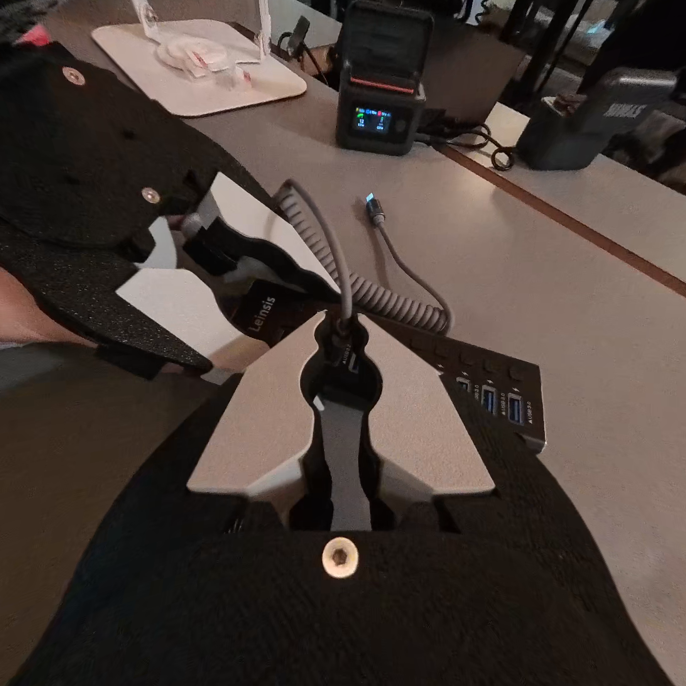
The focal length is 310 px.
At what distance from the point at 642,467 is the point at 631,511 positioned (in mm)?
28

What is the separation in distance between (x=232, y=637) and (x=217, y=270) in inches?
6.37

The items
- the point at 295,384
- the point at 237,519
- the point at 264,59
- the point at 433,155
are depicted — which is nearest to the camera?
the point at 237,519

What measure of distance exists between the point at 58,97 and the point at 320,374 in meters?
0.123

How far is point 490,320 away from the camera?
0.704 ft

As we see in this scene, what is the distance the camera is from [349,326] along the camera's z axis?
0.449 ft

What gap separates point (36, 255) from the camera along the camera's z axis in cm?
9.1

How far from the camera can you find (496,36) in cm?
262.2

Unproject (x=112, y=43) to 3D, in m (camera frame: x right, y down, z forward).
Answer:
(-0.258, -0.336, 0.347)

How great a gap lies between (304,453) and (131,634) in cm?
3.8

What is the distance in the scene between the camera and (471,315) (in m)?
0.214

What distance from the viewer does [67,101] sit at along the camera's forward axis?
0.101 metres

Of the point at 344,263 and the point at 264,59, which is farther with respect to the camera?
the point at 264,59

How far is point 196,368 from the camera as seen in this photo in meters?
0.115

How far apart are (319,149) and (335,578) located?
1.099ft

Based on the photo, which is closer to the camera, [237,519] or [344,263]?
[237,519]

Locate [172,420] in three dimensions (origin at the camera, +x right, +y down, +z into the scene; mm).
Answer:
(-85, 39, 155)

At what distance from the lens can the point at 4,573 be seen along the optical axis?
4.67 inches

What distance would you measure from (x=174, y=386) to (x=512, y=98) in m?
2.031

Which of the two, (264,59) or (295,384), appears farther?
(264,59)

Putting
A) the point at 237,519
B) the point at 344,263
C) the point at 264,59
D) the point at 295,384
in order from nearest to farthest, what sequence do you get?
the point at 237,519, the point at 295,384, the point at 344,263, the point at 264,59

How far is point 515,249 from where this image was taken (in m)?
0.258

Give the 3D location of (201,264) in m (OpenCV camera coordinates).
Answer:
(-0.076, -0.042, 0.166)
